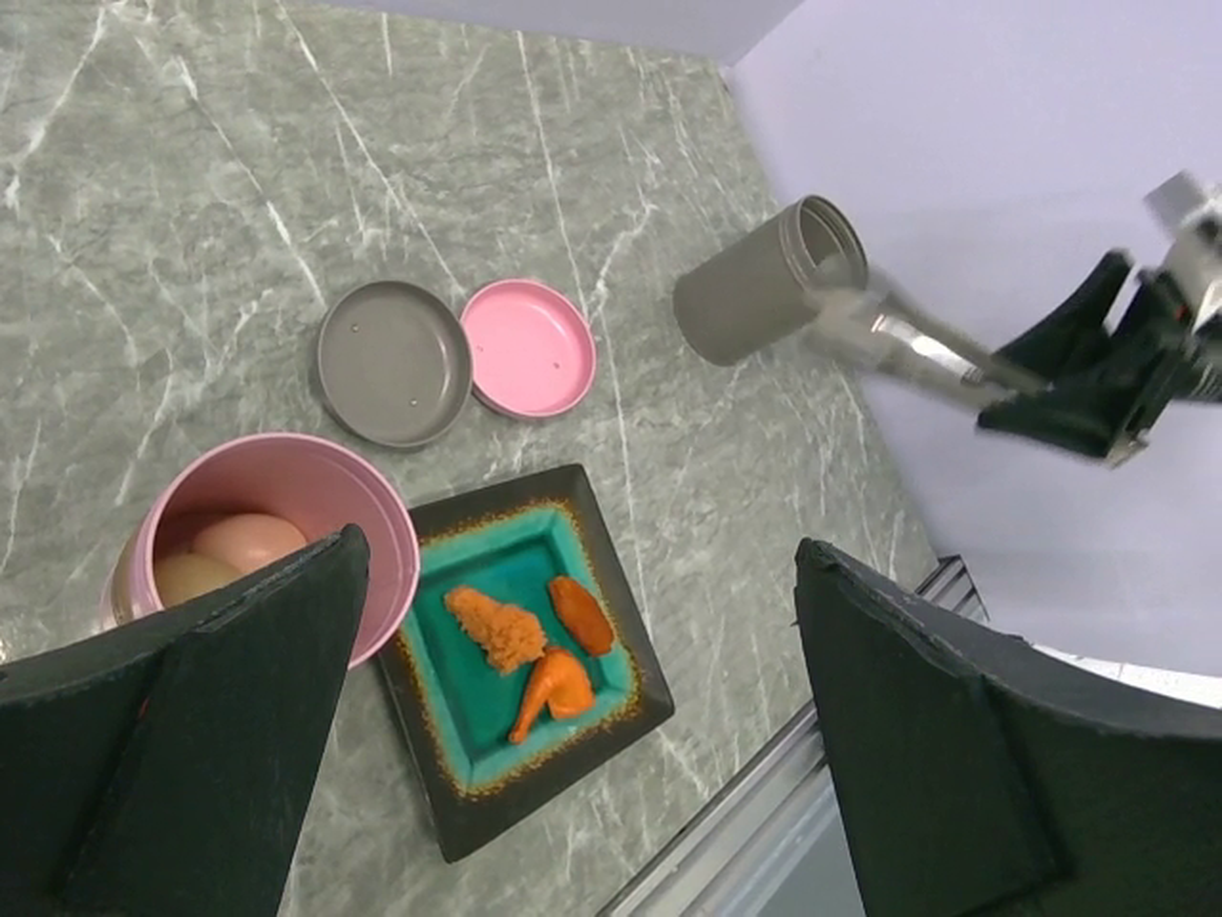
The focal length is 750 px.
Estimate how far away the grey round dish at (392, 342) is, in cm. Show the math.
True span ≈ 11.3 cm
Edges: (395, 281), (395, 447)
Span in the image = 447 - 281 = 166 px
Depth = focal length × true span / span in the image = 750 × 11.3 / 166 = 51.1 cm
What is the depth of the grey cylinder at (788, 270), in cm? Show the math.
True span ≈ 18.6 cm
Edges: (685, 339), (853, 228)
Span in the image = √((853 - 685)² + (339 - 228)²) = 201 px
Depth = focal length × true span / span in the image = 750 × 18.6 / 201 = 69.4 cm
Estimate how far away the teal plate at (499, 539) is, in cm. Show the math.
True span ≈ 20.6 cm
Edges: (463, 495), (561, 789)
Span in the image = √((561 - 463)² + (789 - 495)²) = 310 px
Depth = focal length × true span / span in the image = 750 × 20.6 / 310 = 49.8 cm
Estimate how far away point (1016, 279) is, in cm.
82.7
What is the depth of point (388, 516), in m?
0.341
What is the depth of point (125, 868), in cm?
7.7
